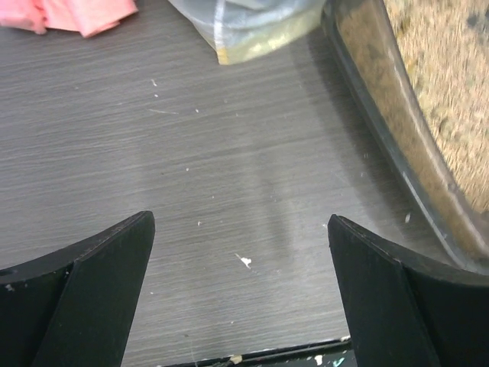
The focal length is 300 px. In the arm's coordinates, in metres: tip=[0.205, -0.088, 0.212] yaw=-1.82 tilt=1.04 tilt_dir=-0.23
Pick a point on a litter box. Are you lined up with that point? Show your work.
Litter box: pixel (357, 27)
Going straight down, the gripper lands at: (247, 227)
Offset right in the image ≈ 0.104 m
Offset up in the image ≈ 0.185 m
Image right, in the arm's axes = (cos(yaw), sin(yaw)) = (cos(-1.82), sin(-1.82)) = (-0.247, -0.969)
Image up, in the arm's axes = (-sin(yaw), cos(yaw)) = (0.969, -0.247)
Move = offset right * image right + offset up * image up = 0.104 * (-0.247, -0.969) + 0.185 * (0.969, -0.247) = (0.154, -0.146) m
Goal = tip + move = (0.205, -0.088) + (0.154, -0.146) = (0.359, -0.234) m
Distance to move = sqrt(0.154^2 + (-0.146)^2) = 0.212 m
Lined up (within 0.02 m)? 0.212 >= 0.02, so no
